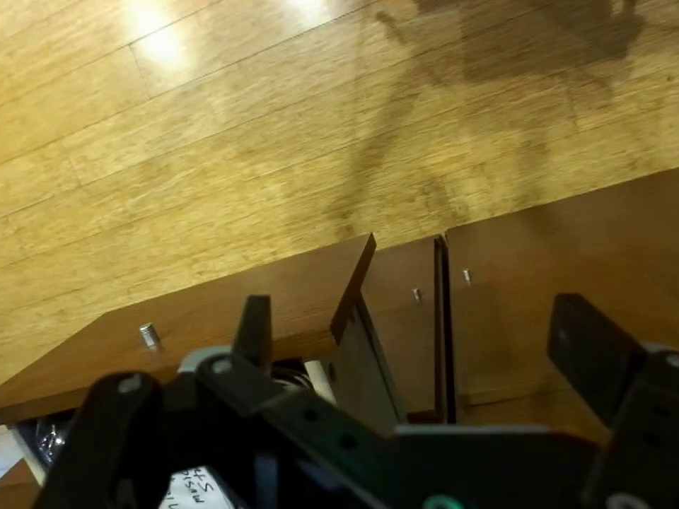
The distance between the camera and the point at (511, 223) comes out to 113.7 cm.
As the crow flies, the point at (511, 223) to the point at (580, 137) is 24.7 cm.
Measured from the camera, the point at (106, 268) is 148.0 cm away.
